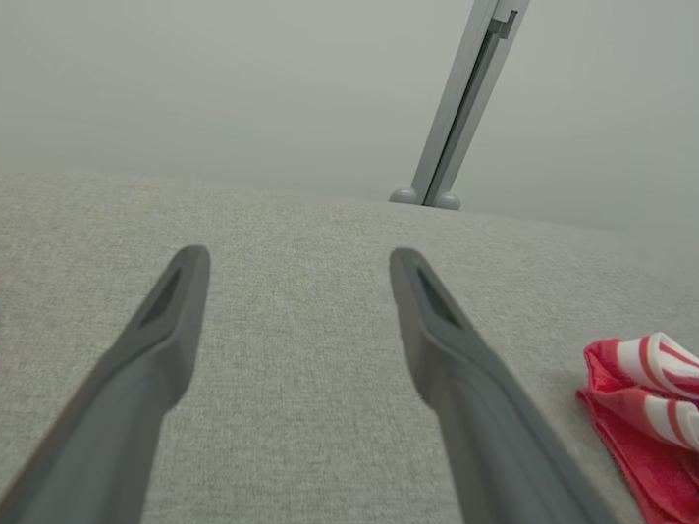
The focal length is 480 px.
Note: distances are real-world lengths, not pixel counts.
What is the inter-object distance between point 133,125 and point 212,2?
19.0 cm

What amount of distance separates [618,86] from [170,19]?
1.958ft

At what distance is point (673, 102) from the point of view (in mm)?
689

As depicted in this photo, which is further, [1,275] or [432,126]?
[432,126]

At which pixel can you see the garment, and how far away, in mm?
(670,478), 215 mm

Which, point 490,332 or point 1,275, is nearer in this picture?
point 1,275

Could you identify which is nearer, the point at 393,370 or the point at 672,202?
the point at 393,370

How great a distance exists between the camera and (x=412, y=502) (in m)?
0.192

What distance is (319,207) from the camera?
0.377 metres

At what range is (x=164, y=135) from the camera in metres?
0.617

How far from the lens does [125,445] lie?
0.064m

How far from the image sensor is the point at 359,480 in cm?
19.3

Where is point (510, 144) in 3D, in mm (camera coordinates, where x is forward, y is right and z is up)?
(704, 232, 170)

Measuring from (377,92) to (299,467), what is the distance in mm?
528

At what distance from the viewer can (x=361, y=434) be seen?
0.687 ft

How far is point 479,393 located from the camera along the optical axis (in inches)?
2.88

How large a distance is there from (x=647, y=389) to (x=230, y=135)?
1.798 ft

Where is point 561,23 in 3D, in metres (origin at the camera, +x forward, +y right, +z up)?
(0.605, 0.269, 0.304)
